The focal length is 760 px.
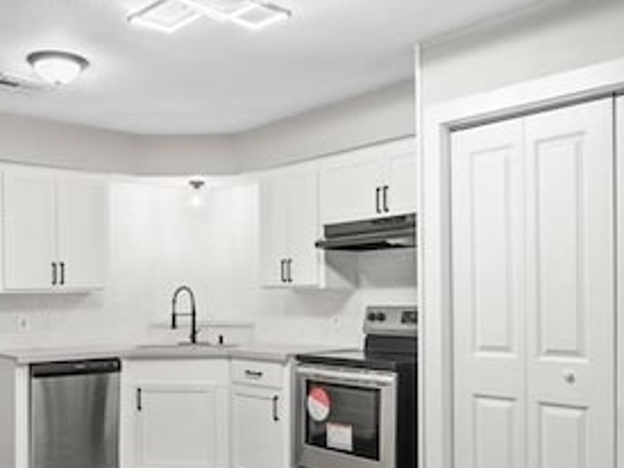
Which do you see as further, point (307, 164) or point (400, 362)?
point (307, 164)

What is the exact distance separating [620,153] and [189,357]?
3109mm

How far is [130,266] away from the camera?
18.7 feet

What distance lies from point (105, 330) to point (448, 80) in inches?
128

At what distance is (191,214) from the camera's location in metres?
5.87

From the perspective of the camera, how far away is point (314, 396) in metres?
4.29

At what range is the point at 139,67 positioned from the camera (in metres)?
4.07

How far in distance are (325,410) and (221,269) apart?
192cm

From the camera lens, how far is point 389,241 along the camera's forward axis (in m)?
4.36

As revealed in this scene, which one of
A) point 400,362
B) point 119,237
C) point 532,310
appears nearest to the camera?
point 532,310

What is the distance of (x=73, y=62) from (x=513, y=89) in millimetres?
2128

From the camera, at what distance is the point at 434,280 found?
3.65 meters

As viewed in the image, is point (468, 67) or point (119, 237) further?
point (119, 237)

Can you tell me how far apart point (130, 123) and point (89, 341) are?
5.32 feet

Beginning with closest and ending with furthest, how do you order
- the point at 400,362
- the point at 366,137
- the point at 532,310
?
the point at 532,310 → the point at 400,362 → the point at 366,137

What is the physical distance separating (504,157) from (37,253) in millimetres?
3176

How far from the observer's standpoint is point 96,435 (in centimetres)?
488

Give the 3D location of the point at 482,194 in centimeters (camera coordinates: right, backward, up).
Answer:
(77, -354, 18)

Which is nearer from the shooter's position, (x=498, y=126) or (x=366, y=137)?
(x=498, y=126)

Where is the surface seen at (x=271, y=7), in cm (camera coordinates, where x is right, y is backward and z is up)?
(-17, -305, 88)

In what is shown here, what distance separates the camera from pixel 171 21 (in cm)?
325

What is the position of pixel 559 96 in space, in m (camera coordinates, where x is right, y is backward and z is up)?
(1.01, -3.22, 0.56)

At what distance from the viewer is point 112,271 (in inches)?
221
